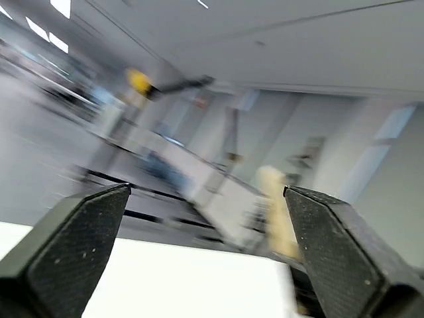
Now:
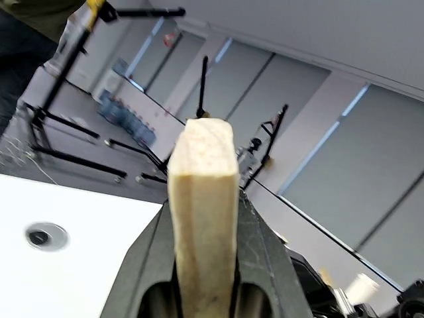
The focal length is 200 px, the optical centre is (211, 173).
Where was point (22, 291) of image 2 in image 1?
out of view
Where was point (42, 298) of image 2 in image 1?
out of view
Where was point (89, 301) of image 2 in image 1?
out of view
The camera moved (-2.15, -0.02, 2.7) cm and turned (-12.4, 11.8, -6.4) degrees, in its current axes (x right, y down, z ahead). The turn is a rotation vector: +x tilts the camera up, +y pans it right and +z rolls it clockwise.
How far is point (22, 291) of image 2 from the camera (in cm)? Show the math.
Match in image 1: out of view, so can't triangulate
Depth ≈ 21.6 cm
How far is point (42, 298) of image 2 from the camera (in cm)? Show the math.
Match in image 1: out of view, so can't triangulate
Depth ≈ 22.4 cm
